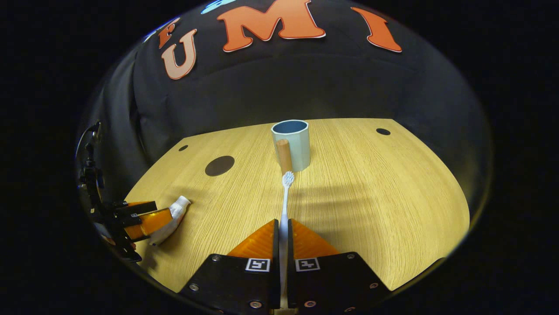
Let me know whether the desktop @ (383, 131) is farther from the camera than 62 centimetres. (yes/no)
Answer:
No.
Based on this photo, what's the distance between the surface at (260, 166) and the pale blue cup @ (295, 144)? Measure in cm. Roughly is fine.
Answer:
12 centimetres.
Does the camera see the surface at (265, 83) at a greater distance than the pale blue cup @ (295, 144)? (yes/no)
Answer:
Yes.
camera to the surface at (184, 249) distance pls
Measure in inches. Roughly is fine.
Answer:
7 inches.
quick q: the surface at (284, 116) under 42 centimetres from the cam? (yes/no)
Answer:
No.
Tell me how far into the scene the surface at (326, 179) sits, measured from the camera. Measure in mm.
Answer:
279 millimetres.
